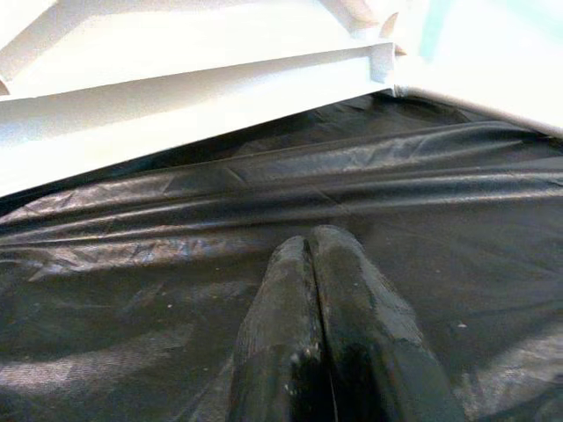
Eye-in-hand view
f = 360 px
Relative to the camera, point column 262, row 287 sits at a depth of 7.2 centimeters.
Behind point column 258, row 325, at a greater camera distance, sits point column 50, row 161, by 14.2 centimeters.
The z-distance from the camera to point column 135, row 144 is 22.8 centimeters.
